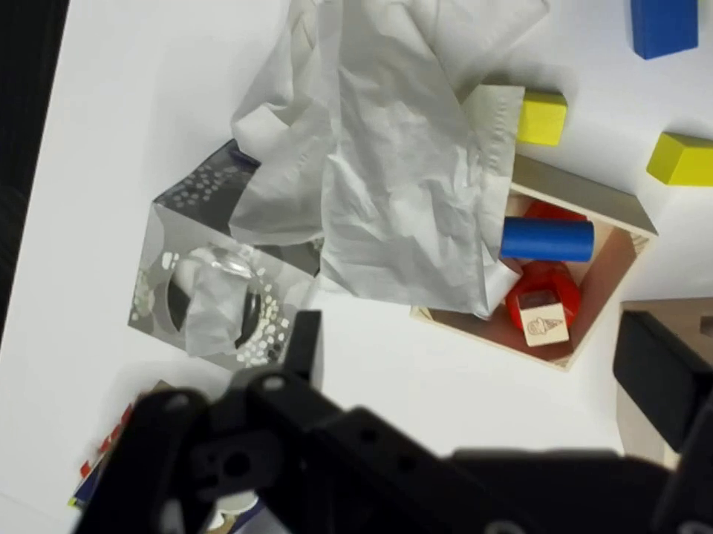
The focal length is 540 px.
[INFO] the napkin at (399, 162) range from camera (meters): 0.339
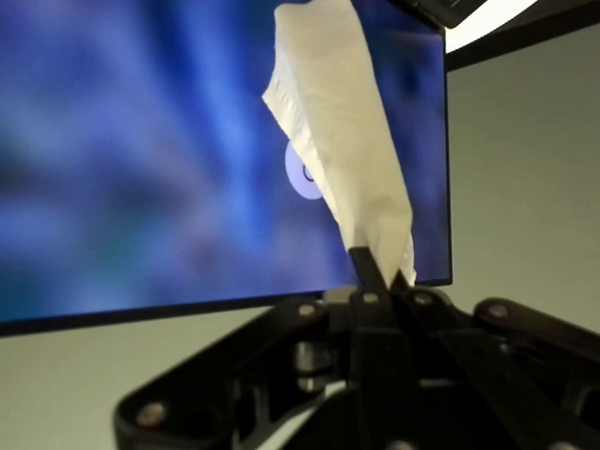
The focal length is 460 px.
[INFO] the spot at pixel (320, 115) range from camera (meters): 0.175
